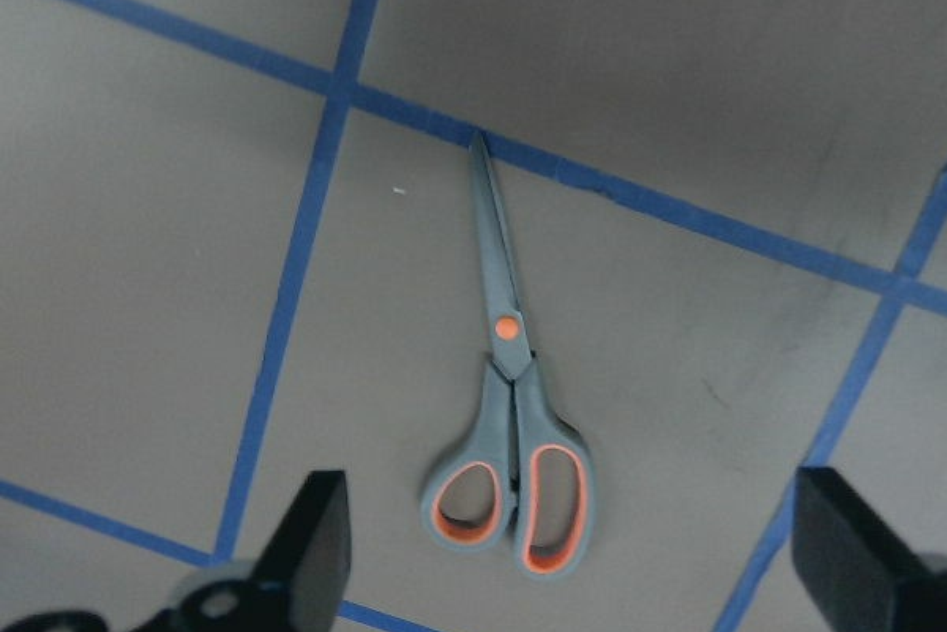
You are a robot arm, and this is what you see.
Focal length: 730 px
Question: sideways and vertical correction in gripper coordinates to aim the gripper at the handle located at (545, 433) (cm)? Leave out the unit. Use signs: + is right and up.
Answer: (0.3, -2.7)

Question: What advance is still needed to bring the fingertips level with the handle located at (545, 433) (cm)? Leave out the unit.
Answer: 14.9

